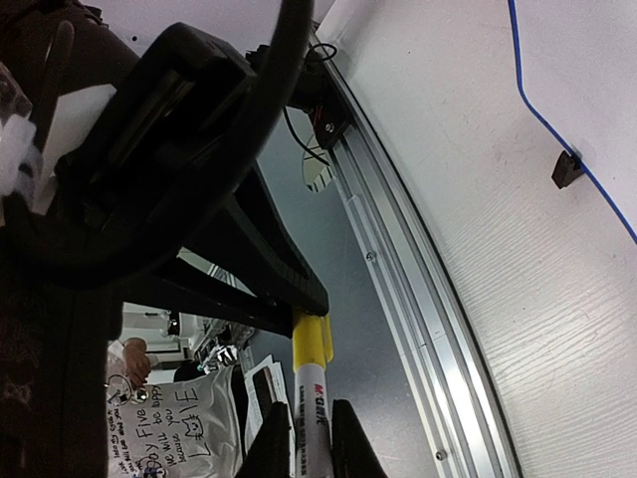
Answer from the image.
Would you say point (500, 441) lies more than 59 centimetres from where the camera is? no
Which is closer to the camera if you compare point (486, 198) and point (425, 327)? Reply in plain English. Point (486, 198), by the look of it.
Camera-to-point (328, 154) range? Reply in plain English. I'd say 49.6 centimetres.
Is distance camera to point (170, 412) smaller than 200 centimetres? yes
Camera-wise, point (496, 463) or point (349, 343), which is closer? Reply in plain English. Going with point (496, 463).
Please give distance of point (328, 154) from point (170, 412). Reply in plain English. Around 84.6 centimetres.
